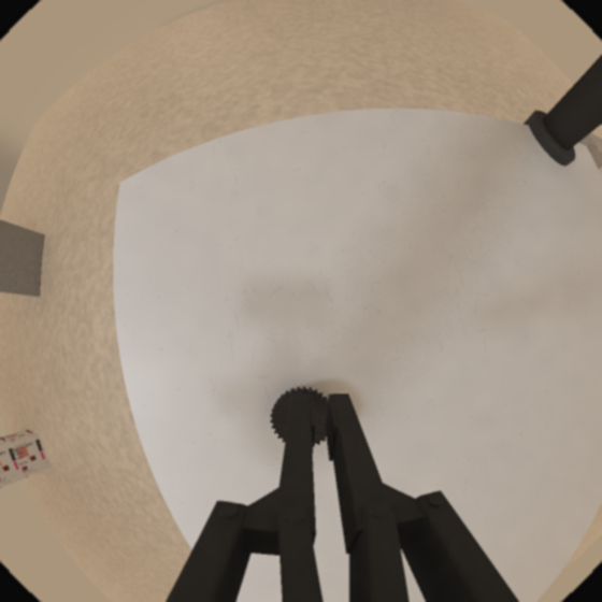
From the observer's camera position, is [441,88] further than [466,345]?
Yes

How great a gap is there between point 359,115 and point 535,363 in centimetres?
30.0

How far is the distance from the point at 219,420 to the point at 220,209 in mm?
181

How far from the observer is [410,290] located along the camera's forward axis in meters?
0.176

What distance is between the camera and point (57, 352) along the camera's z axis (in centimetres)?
113.4

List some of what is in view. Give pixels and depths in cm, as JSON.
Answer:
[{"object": "gear", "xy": [283, 413], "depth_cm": 16.4}]

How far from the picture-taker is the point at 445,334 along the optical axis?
0.559ft

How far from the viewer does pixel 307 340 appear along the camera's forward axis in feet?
0.594

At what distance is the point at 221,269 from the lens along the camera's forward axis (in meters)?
0.192

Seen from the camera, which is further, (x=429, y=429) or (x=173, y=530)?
(x=173, y=530)

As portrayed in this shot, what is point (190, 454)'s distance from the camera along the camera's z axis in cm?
18.2

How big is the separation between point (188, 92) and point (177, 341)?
1.951m

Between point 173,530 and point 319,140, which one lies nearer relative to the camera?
point 319,140

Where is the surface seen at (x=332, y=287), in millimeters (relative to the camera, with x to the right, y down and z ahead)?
(24, -10, 182)

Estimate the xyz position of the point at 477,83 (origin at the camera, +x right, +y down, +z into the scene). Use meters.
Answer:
(1.346, -1.658, 0.997)

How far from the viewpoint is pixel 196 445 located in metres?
0.182

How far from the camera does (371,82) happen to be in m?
1.061

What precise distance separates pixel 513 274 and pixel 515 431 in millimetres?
154
